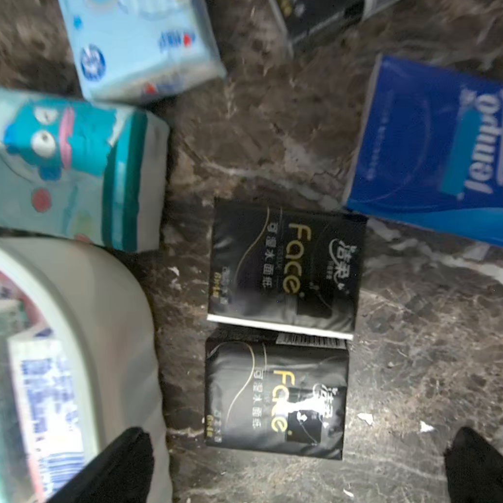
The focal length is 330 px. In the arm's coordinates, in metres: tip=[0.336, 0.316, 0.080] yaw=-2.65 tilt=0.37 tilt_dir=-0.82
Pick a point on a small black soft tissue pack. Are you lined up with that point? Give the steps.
Small black soft tissue pack: pixel (277, 397)
Going straight down, the gripper lands at: (306, 367)
Offset right in the image: about -0.013 m
Offset up in the image: about -0.014 m
Image right, in the arm's axes = (cos(yaw), sin(yaw)) = (cos(-2.65), sin(-2.65)) = (-0.882, -0.472)
Image up, in the arm's axes = (-sin(yaw), cos(yaw)) = (0.472, -0.882)
Move = offset right * image right + offset up * image up = -0.013 * (-0.882, -0.472) + (-0.014) * (0.472, -0.882) = (0.005, 0.018) m
Target = tip + move = (0.336, 0.316) + (0.005, 0.018) = (0.341, 0.334) m
Distance to move = sqrt(0.005^2 + 0.018^2) = 0.019 m
Lined up (within 0.02 m)? 0.019 < 0.02, so yes
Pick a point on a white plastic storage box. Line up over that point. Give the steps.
White plastic storage box: pixel (114, 307)
Going straight down, the gripper lands at: (306, 367)
Offset right in the image: about -0.073 m
Offset up in the image: about 0.027 m
Image right, in the arm's axes = (cos(yaw), sin(yaw)) = (cos(-2.65), sin(-2.65)) = (-0.882, -0.472)
Image up, in the arm's axes = (-sin(yaw), cos(yaw)) = (0.472, -0.882)
Move = offset right * image right + offset up * image up = -0.073 * (-0.882, -0.472) + 0.027 * (0.472, -0.882) = (0.077, 0.011) m
Target = tip + move = (0.336, 0.316) + (0.077, 0.011) = (0.413, 0.327) m
Distance to move = sqrt(0.077^2 + 0.011^2) = 0.078 m
Lined up already (within 0.02 m)? 0.078 >= 0.02, so no
